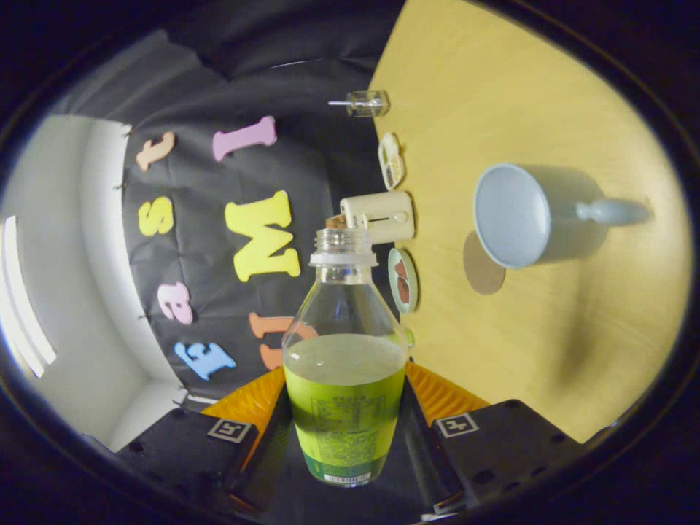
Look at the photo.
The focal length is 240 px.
Is the spot at (327, 243) or is the spot at (494, 371) the farther one from the camera?
=> The spot at (494, 371).
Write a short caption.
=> Gripper holding a bottle by a table
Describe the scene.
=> A gripper with orange fingers holds a clear plastic bottle with a green label, in front of a light wooden table seen sideways. On the table are a pale blue mug, a round brown coaster, a cream toaster and a plate, among other small items. Colourful letters hang on a black backdrop behind it.
Estimate the distance from the camera to the spot at (232, 263).
=> 877 mm.
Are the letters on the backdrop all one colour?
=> No, they're several colours.
Of the two, the bottle at (345, 364) and the tabletop at (529, 350), which is closest to the camera?
=> The bottle.
